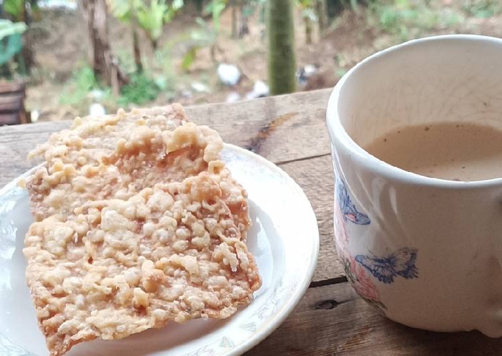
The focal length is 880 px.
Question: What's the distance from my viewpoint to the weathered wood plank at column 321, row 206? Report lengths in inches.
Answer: It's about 15.6 inches away.

